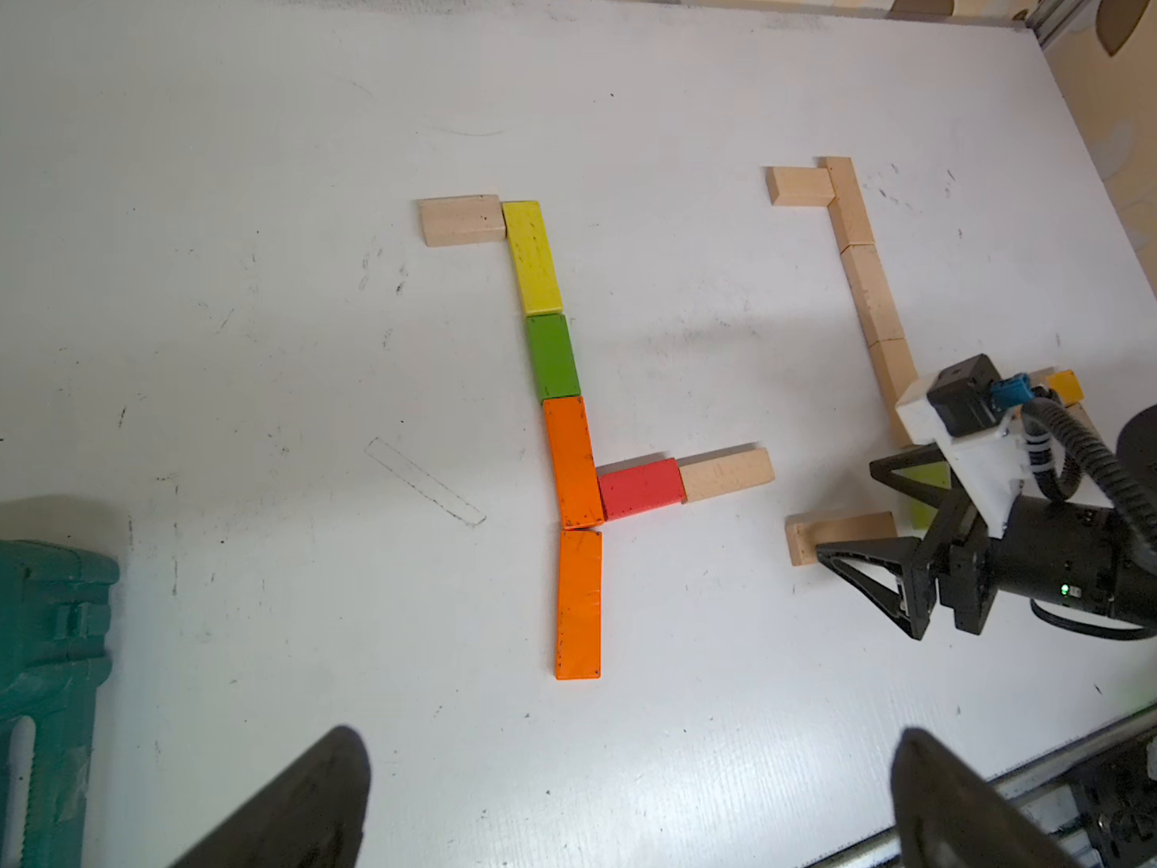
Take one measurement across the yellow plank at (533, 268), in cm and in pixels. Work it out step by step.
Actual size: about 9.0 cm
Opposite edges: (519, 201), (544, 314)
Size in pixels = sqrt((544 - 519)^2 + (314 - 201)^2) = 116 px
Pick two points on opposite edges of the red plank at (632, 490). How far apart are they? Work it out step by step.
Actual size: about 6.0 cm
Opposite edges: (601, 499), (682, 478)
Size in pixels = sqrt((682 - 601)^2 + (499 - 478)^2) = 84 px
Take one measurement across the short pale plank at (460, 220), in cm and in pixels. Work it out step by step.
Actual size: about 6.1 cm
Opposite edges: (420, 224), (503, 217)
Size in pixels = sqrt((503 - 420)^2 + (224 - 217)^2) = 83 px
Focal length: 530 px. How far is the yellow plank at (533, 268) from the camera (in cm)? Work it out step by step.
Distance from the camera = focal length * actual size / size in pixels = 530 * 9.0 / 116 = 41.1 cm
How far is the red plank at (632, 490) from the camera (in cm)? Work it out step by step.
Distance from the camera = focal length * actual size / size in pixels = 530 * 6.0 / 84 = 37.9 cm
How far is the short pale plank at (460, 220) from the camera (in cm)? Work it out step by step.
Distance from the camera = focal length * actual size / size in pixels = 530 * 6.1 / 83 = 39.0 cm
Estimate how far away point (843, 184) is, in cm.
49.5
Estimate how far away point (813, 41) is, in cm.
55.2
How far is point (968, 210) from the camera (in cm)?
54.5
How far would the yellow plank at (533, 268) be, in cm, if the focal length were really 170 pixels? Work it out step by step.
Distance from the camera = focal length * actual size / size in pixels = 170 * 9.0 / 116 = 13.2 cm
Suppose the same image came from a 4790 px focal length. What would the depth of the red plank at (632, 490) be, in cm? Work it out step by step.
Distance from the camera = focal length * actual size / size in pixels = 4790 * 6.0 / 84 = 342.1 cm
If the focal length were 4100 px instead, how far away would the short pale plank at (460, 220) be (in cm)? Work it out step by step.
Distance from the camera = focal length * actual size / size in pixels = 4100 * 6.1 / 83 = 301.3 cm
